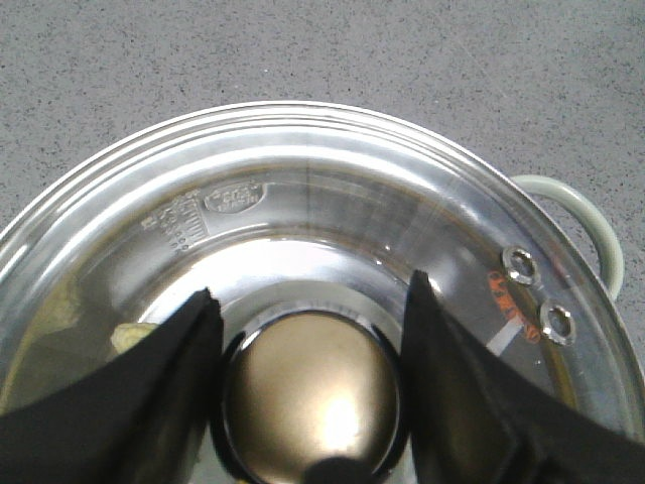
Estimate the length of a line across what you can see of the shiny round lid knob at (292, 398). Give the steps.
True size ≈ 3.8 cm
Edge pixels: (222, 410), (399, 382)
Size in pixels = sqrt((399 - 222)^2 + (410 - 382)^2) = 179 px
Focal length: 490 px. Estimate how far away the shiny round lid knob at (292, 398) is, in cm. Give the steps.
Depth = focal length * true size / size in pixels = 490 * 3.8 / 179 = 10.4 cm
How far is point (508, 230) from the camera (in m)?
0.198
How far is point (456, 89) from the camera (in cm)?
40.1
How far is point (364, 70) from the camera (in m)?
0.401
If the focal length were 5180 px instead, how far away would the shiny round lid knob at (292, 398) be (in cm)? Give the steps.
Depth = focal length * true size / size in pixels = 5180 * 3.8 / 179 = 110.0 cm
